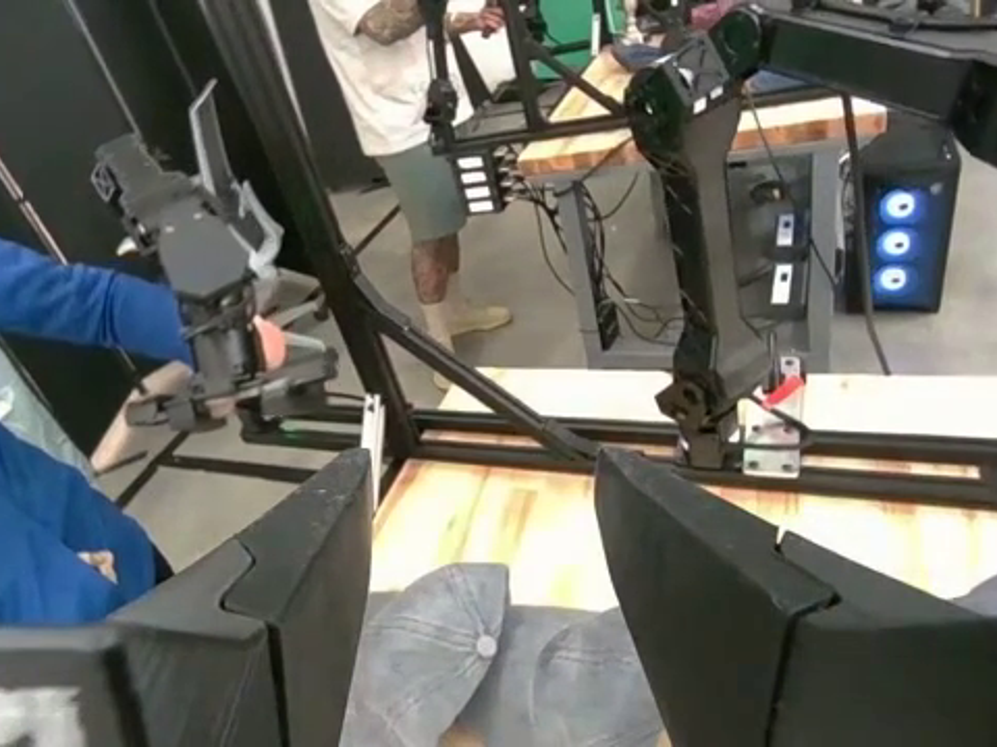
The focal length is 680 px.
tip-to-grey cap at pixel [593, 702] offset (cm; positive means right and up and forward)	(+10, -33, +26)
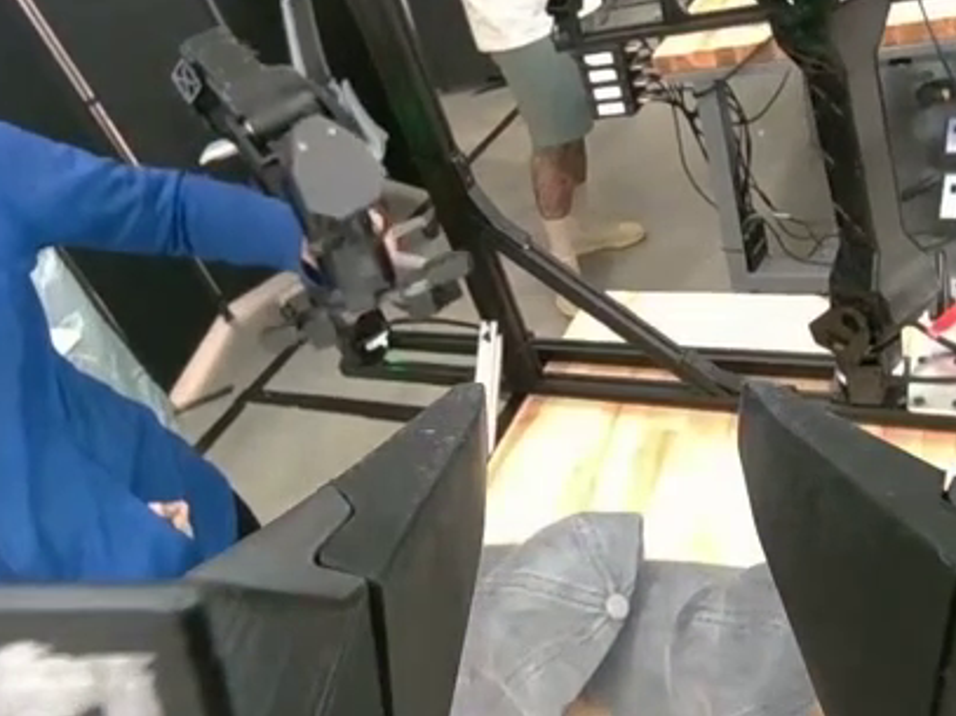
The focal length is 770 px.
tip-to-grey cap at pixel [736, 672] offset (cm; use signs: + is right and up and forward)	(+10, -33, +26)
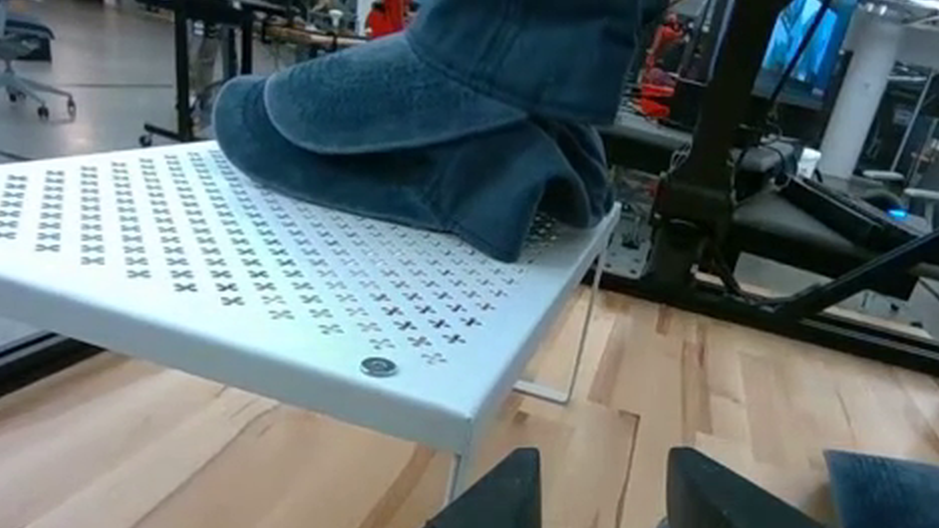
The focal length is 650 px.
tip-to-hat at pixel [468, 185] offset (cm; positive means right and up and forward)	(-5, +3, +21)
